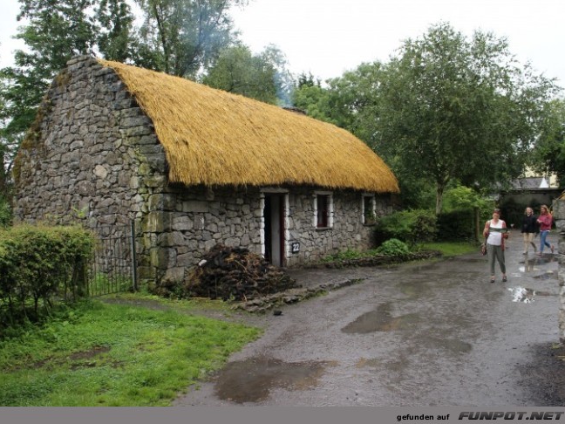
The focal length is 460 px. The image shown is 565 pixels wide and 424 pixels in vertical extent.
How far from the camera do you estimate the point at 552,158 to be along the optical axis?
33430 millimetres

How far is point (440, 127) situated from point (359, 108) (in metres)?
10.6

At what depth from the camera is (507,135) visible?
20.5 meters

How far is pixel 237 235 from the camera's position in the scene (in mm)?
12343

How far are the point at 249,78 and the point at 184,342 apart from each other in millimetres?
23440

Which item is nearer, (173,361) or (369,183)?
(173,361)

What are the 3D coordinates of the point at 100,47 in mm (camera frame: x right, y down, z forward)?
(-9640, -8718, 24441)

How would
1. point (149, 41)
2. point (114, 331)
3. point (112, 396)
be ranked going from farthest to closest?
point (149, 41), point (114, 331), point (112, 396)

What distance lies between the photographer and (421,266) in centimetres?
1567

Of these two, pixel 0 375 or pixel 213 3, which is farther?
pixel 213 3

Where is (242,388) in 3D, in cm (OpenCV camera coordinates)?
(-45, 201, 523)

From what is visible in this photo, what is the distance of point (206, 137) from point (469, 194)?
48.9 feet

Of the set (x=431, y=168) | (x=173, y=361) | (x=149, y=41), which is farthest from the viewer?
(x=149, y=41)

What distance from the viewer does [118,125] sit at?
11.1 m

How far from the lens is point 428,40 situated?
20597 mm

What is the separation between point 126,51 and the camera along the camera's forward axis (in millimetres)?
23939

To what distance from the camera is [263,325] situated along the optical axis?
315 inches

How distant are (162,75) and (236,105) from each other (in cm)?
259

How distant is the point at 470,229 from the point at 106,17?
71.4 ft

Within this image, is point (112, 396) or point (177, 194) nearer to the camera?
point (112, 396)

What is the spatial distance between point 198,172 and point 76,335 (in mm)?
4618

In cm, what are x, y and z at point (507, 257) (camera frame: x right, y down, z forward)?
(823, 168, 1672)

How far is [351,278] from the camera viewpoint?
12.6m
